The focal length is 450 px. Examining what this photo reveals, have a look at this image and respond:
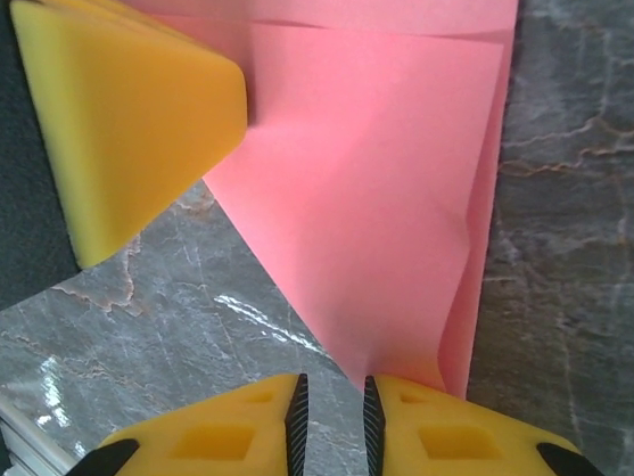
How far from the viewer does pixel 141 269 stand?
0.429 ft

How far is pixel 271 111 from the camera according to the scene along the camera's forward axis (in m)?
0.084

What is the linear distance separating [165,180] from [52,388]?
0.184 meters

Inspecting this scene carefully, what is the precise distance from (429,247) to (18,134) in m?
0.061

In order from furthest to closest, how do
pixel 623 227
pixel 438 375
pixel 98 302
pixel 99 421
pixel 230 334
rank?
pixel 99 421, pixel 98 302, pixel 230 334, pixel 438 375, pixel 623 227

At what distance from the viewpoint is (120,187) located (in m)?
0.063

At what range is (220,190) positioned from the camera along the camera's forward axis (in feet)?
0.328

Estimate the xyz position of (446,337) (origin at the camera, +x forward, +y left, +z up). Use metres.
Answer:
(0.082, -0.024, -0.018)

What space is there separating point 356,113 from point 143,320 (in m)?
0.101

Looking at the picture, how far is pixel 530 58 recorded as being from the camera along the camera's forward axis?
5.9 cm

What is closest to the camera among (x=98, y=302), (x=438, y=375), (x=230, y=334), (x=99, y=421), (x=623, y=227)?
(x=623, y=227)

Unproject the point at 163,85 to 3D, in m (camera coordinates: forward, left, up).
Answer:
(0.065, 0.022, 0.022)

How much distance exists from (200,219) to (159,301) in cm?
3.7

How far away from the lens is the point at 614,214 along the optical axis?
0.196ft

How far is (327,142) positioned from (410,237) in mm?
23

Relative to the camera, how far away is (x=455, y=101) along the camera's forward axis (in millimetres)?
66

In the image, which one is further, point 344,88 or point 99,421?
point 99,421

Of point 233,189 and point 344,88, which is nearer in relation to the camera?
point 344,88

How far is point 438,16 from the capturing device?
0.206ft

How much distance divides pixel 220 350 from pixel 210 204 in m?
0.043

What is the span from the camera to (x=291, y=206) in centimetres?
9.0

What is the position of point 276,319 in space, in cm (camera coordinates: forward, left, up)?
(10.7, 1.0, -1.9)

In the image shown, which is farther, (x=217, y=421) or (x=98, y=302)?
(x=98, y=302)
